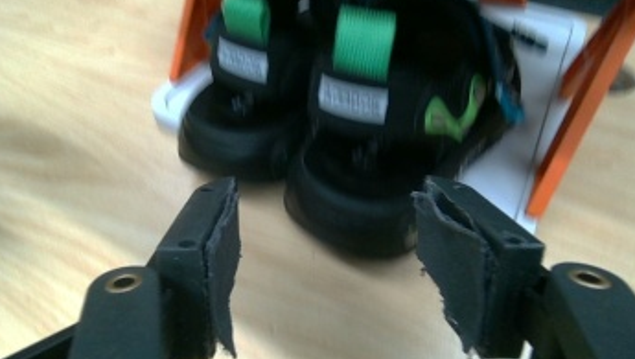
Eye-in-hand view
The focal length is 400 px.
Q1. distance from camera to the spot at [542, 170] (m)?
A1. Its depth is about 0.211 m.

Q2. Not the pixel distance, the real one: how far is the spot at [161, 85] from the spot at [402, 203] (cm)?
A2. Looks like 21.0 cm.

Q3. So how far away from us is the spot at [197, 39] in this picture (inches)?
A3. I'd say 10.9 in.

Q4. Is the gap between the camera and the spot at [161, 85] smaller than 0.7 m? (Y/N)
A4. Y

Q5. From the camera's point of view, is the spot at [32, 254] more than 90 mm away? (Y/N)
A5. Y

